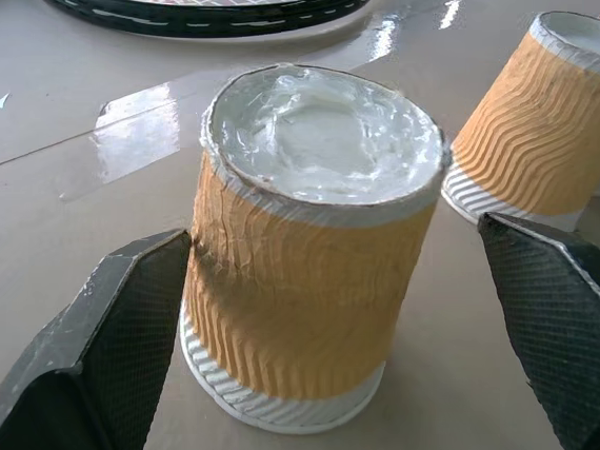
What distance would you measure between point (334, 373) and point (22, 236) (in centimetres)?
13.3

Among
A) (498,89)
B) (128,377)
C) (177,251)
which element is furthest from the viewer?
(498,89)

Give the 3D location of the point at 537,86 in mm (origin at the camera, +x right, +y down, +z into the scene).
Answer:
(92, -54, 159)

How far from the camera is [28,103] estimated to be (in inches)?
8.90

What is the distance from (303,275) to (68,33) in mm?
303

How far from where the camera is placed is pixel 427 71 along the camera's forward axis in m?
0.30

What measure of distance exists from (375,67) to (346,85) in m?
0.20

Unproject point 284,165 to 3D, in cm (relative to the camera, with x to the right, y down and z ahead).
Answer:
(-0.3, -1.2, 8.8)

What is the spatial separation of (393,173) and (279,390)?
0.06 m

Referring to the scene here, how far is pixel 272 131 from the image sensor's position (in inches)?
3.81

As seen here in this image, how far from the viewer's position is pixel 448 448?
11.9cm

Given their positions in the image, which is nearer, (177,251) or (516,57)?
(177,251)

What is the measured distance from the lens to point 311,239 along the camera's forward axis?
8.2 centimetres

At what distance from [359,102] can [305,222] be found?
0.04 metres

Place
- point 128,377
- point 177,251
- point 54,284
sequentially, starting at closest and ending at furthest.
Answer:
point 128,377 → point 177,251 → point 54,284

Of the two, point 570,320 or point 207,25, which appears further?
point 207,25

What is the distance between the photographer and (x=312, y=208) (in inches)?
3.09

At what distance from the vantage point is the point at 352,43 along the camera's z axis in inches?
12.62

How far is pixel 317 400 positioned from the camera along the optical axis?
115mm

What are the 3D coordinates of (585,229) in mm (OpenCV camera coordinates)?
(139, 2, 201)

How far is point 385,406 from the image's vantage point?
0.13 metres

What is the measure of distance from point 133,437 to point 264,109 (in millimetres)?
75

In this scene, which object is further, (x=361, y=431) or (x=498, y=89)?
(x=498, y=89)
